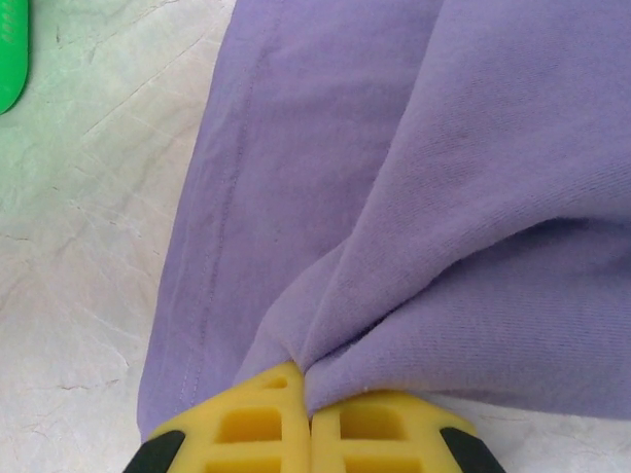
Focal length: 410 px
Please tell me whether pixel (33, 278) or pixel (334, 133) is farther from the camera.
pixel (33, 278)
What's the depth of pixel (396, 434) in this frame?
7 centimetres
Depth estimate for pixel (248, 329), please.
18 centimetres
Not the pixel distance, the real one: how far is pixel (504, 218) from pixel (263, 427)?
6 centimetres
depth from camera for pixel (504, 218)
9 centimetres
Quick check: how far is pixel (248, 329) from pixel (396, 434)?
12 centimetres
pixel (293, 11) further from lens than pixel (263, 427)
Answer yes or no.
yes
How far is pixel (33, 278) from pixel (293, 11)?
23 centimetres
